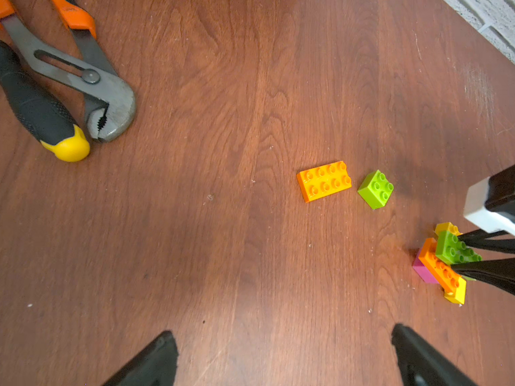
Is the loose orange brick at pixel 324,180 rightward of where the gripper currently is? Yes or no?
yes
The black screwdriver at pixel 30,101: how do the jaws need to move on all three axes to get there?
left: 172 mm, then up: 79 mm, then forward: 103 mm
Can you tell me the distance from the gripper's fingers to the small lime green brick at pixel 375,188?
220 mm
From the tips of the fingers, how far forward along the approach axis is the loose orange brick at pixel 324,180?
184 mm
